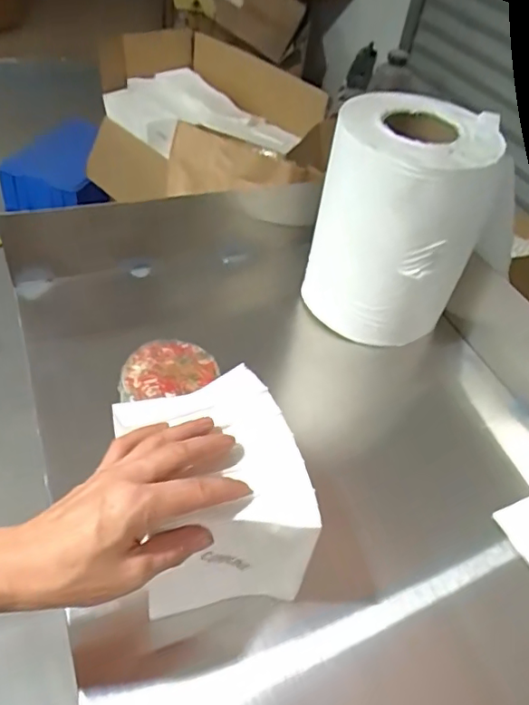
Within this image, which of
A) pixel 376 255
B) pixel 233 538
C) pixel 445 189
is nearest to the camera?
pixel 233 538

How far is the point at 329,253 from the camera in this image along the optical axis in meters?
0.67

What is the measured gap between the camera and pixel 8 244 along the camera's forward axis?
639mm

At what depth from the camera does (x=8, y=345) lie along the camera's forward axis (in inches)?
62.71

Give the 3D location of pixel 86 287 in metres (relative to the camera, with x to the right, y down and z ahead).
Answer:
(-0.226, -0.082, 0.716)

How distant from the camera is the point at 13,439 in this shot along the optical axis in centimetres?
155.1

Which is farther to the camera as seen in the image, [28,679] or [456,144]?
[28,679]

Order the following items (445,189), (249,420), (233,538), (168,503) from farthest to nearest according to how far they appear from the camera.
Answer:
(445,189)
(249,420)
(233,538)
(168,503)

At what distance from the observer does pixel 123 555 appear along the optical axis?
32.1 centimetres

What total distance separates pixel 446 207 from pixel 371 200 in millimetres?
73

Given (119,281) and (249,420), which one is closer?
(249,420)

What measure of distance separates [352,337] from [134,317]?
0.32 metres

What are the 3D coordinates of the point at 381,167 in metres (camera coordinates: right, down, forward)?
(0.110, -0.173, 0.528)

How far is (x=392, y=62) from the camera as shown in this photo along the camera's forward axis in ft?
6.22

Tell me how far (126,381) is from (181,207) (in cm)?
28.3

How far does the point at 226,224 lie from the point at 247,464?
41.8cm

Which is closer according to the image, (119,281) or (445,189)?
(445,189)

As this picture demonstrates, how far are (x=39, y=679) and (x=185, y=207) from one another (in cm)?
107.0

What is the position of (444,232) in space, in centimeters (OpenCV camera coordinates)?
(17.9, -11.9, 56.1)

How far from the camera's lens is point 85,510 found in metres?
0.32

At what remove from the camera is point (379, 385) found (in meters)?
0.73

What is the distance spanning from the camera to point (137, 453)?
0.36 metres

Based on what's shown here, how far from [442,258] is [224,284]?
32.8cm
